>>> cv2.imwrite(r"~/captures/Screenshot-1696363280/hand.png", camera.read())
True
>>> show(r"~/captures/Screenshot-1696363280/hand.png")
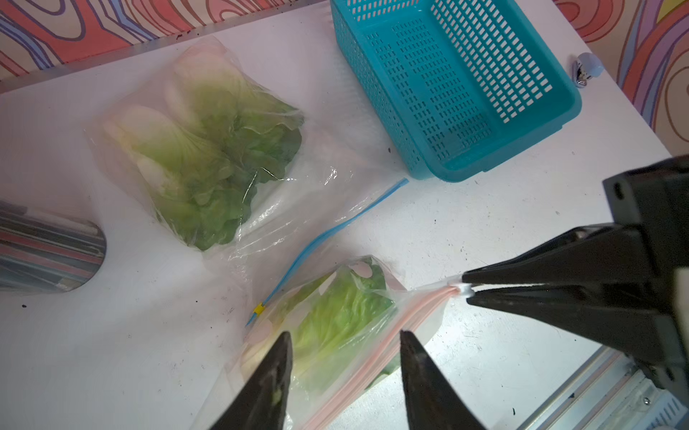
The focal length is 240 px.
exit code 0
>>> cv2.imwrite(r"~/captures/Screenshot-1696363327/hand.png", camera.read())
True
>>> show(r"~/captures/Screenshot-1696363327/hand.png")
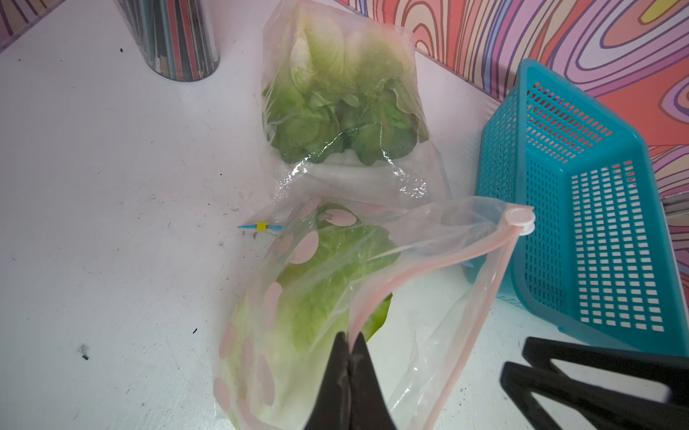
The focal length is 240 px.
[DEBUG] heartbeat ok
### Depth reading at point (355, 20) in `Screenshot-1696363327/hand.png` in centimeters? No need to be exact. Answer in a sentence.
The estimated depth of point (355, 20) in `Screenshot-1696363327/hand.png` from the camera is 31 cm.

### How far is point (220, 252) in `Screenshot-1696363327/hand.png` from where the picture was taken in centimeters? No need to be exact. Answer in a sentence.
Relative to the camera, point (220, 252) in `Screenshot-1696363327/hand.png` sits at a depth of 25 cm.

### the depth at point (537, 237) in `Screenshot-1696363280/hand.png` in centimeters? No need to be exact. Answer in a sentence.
Along the camera's viewing axis, point (537, 237) in `Screenshot-1696363280/hand.png` is 39 cm out.

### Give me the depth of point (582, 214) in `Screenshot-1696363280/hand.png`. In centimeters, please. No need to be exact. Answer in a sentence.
The scene depth at point (582, 214) in `Screenshot-1696363280/hand.png` is 41 cm.

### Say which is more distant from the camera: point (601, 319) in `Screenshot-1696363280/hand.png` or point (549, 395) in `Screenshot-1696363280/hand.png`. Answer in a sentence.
Between point (601, 319) in `Screenshot-1696363280/hand.png` and point (549, 395) in `Screenshot-1696363280/hand.png`, the greater distance from the camera belongs to point (549, 395) in `Screenshot-1696363280/hand.png`.

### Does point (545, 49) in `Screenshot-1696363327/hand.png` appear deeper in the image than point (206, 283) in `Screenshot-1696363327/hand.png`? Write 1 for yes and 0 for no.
1

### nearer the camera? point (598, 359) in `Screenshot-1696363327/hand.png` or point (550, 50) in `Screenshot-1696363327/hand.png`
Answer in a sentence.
Of point (598, 359) in `Screenshot-1696363327/hand.png` and point (550, 50) in `Screenshot-1696363327/hand.png`, the shallower in depth is point (598, 359) in `Screenshot-1696363327/hand.png`.

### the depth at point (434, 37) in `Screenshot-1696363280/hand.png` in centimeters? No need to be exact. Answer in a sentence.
Relative to the camera, point (434, 37) in `Screenshot-1696363280/hand.png` sits at a depth of 46 cm.

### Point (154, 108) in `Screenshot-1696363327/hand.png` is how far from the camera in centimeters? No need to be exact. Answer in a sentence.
Along the camera's viewing axis, point (154, 108) in `Screenshot-1696363327/hand.png` is 28 cm out.

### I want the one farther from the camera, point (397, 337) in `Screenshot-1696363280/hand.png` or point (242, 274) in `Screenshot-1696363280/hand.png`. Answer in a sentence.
Measured from the camera, the farther of point (397, 337) in `Screenshot-1696363280/hand.png` and point (242, 274) in `Screenshot-1696363280/hand.png` is point (242, 274) in `Screenshot-1696363280/hand.png`.

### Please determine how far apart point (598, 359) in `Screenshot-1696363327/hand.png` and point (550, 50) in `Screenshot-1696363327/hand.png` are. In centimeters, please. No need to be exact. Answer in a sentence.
Measured in 3D, the distance from point (598, 359) in `Screenshot-1696363327/hand.png` to point (550, 50) in `Screenshot-1696363327/hand.png` is 49 cm.

